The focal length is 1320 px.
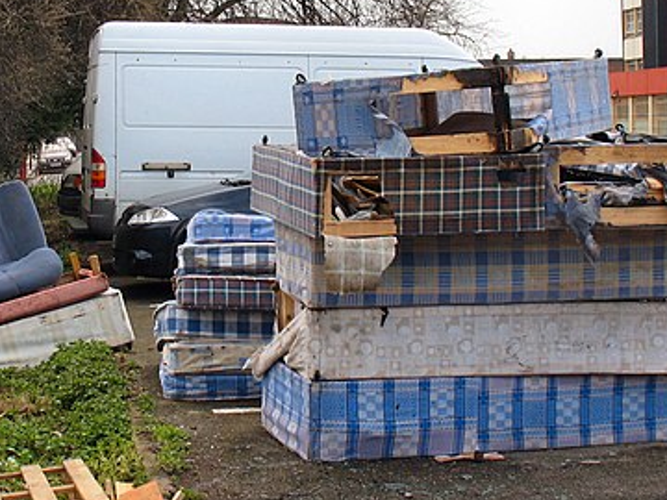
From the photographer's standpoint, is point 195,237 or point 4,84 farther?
point 4,84

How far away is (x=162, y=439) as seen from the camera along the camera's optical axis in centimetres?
700

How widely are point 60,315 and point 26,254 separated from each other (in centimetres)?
79

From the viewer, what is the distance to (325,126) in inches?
266

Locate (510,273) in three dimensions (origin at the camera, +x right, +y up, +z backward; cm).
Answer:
(86, -11, -652)

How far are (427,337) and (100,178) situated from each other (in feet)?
25.2

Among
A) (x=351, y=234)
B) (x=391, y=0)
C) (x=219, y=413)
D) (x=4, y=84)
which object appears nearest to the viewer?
(x=351, y=234)

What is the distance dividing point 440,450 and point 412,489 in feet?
1.70

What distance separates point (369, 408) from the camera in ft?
21.2

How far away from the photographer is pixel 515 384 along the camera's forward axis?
662 centimetres

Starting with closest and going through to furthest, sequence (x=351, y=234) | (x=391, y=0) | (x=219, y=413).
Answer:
(x=351, y=234) → (x=219, y=413) → (x=391, y=0)

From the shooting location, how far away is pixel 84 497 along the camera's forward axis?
16.8 feet

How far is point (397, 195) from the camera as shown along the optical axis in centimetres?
613

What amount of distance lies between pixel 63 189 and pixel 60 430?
28.0 feet

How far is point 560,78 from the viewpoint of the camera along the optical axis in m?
7.02

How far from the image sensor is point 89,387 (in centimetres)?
822

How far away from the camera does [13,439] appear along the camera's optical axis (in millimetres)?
6783

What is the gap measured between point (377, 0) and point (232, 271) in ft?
51.1

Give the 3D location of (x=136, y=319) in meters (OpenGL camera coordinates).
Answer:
(-1.81, -0.64, -12.03)

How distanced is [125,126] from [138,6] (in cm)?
596

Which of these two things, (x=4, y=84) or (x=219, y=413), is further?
(x=4, y=84)

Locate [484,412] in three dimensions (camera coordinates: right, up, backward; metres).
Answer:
(0.74, -0.80, -6.60)
